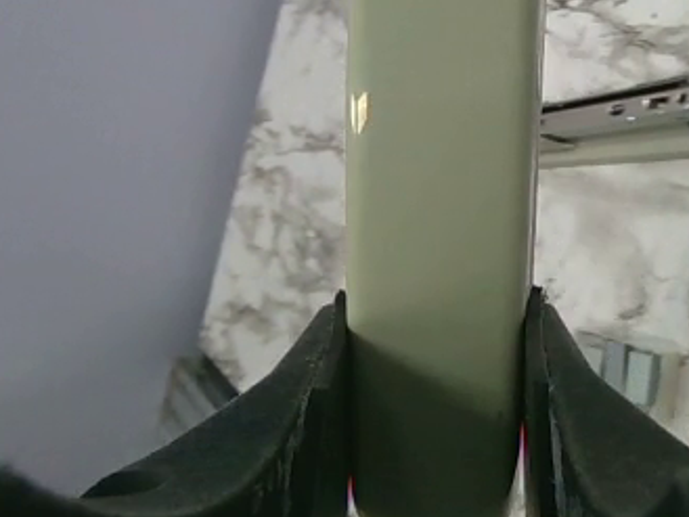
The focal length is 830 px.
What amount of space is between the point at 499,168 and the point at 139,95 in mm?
695

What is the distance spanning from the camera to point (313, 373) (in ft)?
0.363

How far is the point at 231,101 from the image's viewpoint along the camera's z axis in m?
0.804

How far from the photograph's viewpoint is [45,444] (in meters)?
0.828

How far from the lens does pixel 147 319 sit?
83.3 cm

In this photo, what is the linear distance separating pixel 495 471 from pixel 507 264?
0.111ft

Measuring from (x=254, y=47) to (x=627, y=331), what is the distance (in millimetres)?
533

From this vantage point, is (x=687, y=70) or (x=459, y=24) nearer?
(x=459, y=24)

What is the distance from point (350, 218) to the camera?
0.125 metres

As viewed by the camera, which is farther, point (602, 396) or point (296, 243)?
point (296, 243)

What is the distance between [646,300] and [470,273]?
27.0cm

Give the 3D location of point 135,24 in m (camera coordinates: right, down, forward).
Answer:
(-0.181, -0.207, 0.749)

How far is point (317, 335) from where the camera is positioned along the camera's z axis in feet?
0.410

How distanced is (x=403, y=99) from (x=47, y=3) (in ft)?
2.220

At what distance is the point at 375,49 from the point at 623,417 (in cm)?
6.1

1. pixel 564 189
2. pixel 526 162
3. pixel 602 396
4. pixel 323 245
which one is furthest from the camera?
pixel 323 245

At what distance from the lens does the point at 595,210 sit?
397mm

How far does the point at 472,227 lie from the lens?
12.0 centimetres

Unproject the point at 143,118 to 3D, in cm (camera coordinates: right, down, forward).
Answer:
(-17.9, -12.8, 77.6)

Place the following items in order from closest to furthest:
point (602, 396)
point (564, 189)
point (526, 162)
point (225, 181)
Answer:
point (602, 396) → point (526, 162) → point (564, 189) → point (225, 181)

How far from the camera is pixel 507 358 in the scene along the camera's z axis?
0.411 ft

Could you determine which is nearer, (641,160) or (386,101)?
(386,101)

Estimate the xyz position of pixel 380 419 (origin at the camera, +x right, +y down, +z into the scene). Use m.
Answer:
(0.006, 0.025, 0.131)
